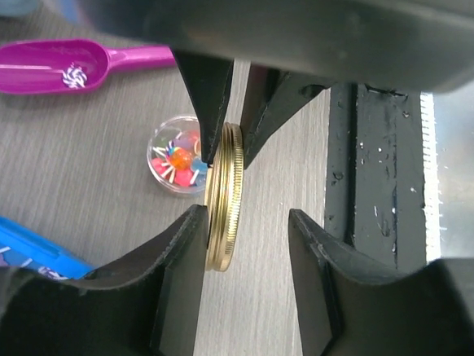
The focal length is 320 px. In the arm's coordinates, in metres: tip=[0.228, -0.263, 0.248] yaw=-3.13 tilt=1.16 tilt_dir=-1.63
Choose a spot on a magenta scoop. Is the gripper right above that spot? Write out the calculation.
Magenta scoop: pixel (75, 65)
Spot straight below the gripper: (246, 208)
Error right in the image ≈ -0.169 m
Error up in the image ≈ 0.196 m
Image right, in the arm's axes = (cos(yaw), sin(yaw)) = (cos(-3.13), sin(-3.13)) = (-1.000, -0.012)
Image up, in the arm's axes = (-sin(yaw), cos(yaw)) = (0.012, -1.000)
Move = error right · image right + error up · image up = -0.169 · (-1.000, -0.012) + 0.196 · (0.012, -1.000) = (0.171, -0.194) m
New position = tip + move = (0.228, -0.263) + (0.171, -0.194) = (0.399, -0.457) m
Distance to move = √(0.171² + (-0.194)²) = 0.259 m
Lined up (within 0.02 m)? 0.259 ≥ 0.02, so no
